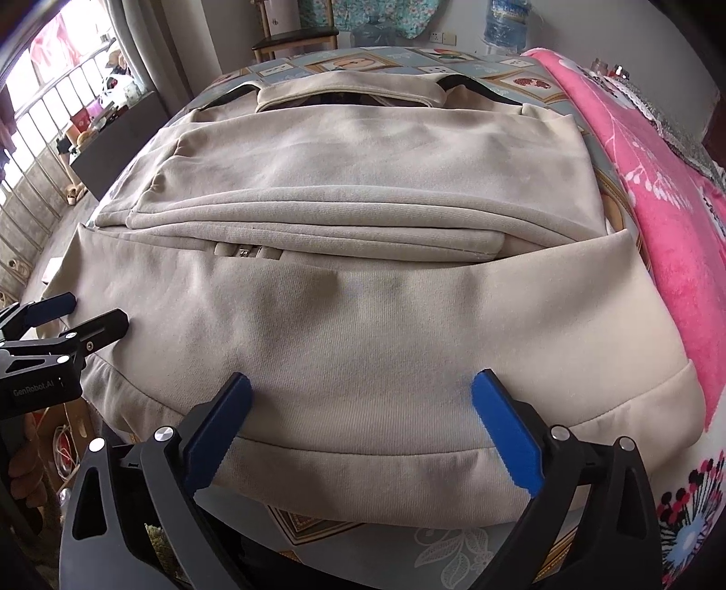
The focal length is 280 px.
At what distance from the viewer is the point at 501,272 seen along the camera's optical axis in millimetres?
120

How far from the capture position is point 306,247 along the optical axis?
0.14 m

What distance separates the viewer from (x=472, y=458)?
9.1cm

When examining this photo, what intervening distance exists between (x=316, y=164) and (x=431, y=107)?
0.12 meters

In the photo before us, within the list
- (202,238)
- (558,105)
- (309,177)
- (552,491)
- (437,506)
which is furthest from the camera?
(558,105)

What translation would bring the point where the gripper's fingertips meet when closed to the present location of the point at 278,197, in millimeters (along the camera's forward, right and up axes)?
(10, -44, 92)

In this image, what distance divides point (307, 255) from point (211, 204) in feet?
0.24

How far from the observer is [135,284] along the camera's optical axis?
0.14 meters

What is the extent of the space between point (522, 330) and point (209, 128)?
11.91 inches

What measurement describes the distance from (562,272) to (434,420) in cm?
9.2

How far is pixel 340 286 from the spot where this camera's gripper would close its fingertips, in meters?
0.04

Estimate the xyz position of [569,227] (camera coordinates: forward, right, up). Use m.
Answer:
(0.115, 0.113, 0.040)

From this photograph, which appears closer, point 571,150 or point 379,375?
point 379,375

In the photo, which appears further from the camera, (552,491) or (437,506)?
(437,506)

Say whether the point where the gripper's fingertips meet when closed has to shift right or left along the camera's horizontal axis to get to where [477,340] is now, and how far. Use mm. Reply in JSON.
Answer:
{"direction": "right", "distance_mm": 50}

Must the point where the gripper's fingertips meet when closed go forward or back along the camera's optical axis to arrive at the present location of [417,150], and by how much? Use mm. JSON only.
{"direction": "forward", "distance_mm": 44}

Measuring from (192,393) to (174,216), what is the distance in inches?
4.66

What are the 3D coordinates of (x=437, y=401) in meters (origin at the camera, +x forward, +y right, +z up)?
(0.105, 0.031, -0.040)

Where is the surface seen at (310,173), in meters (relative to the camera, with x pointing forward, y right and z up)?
(0.171, -0.033, 0.085)

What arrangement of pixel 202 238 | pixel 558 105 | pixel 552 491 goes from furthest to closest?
pixel 558 105 → pixel 202 238 → pixel 552 491

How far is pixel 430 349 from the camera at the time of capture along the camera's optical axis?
0.11m

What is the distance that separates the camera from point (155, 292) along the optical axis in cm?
13.6

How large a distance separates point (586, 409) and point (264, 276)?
166 mm

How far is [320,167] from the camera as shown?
0.571 feet

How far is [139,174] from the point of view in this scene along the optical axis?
199mm

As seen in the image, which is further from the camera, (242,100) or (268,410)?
(242,100)

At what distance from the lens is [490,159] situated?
0.520 feet
